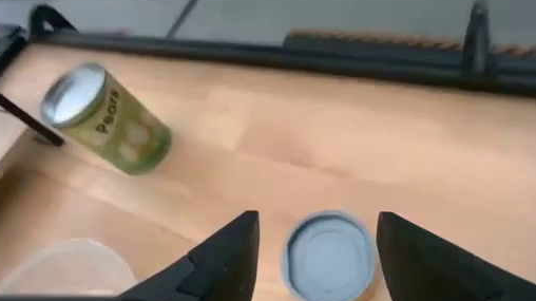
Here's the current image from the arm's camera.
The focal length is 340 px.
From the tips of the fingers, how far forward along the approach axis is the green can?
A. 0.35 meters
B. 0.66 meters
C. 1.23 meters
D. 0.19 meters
D
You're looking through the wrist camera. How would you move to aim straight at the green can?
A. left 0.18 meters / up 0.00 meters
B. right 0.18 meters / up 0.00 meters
A
